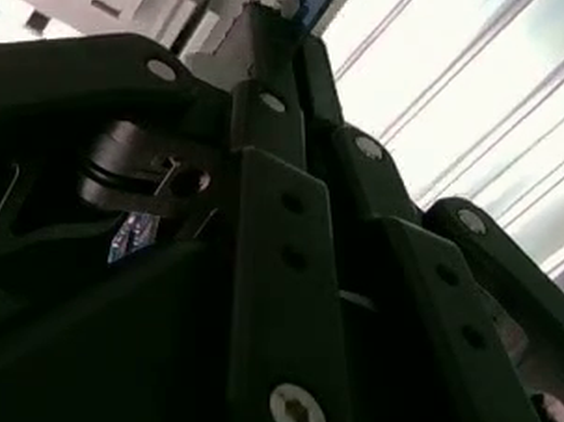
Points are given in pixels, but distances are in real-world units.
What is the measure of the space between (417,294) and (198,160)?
0.038m

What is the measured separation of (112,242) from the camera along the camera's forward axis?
0.110 metres

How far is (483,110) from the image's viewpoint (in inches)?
13.24

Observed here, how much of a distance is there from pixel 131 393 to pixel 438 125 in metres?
0.289

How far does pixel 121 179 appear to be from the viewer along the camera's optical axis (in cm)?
11.1

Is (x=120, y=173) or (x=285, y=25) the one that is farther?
(x=285, y=25)

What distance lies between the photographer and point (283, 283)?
85mm

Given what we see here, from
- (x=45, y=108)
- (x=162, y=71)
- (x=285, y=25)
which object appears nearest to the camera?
(x=45, y=108)

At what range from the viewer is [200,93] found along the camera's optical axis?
12.1 cm

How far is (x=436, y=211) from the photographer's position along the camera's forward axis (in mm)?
130

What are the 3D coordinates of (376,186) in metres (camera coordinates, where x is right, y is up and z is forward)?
(0.015, 0.004, 0.124)

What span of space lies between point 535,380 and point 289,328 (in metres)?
0.051

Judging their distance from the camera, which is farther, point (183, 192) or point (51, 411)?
point (183, 192)

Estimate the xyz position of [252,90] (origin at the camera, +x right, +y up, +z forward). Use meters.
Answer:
(-0.005, 0.020, 0.123)

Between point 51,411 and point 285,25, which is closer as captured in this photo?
point 51,411

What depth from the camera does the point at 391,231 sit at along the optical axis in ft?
0.351

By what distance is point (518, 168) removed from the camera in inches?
14.02

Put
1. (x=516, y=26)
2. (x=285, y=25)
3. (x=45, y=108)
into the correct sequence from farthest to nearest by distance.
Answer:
(x=516, y=26)
(x=285, y=25)
(x=45, y=108)

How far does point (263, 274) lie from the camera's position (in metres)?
0.084

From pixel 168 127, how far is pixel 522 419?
6.2 cm

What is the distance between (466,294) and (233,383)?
0.136ft

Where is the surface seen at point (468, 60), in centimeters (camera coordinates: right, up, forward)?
(8.1, 6.6, 32.1)

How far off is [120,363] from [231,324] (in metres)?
0.012
